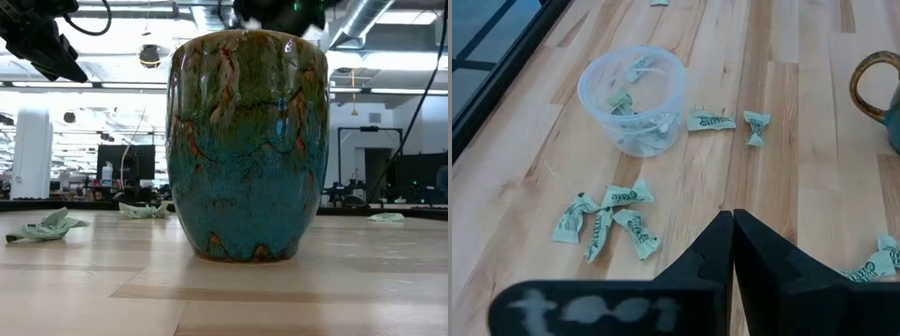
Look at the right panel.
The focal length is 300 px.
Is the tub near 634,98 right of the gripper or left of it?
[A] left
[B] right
A
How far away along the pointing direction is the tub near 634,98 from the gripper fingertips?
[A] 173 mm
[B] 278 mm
B
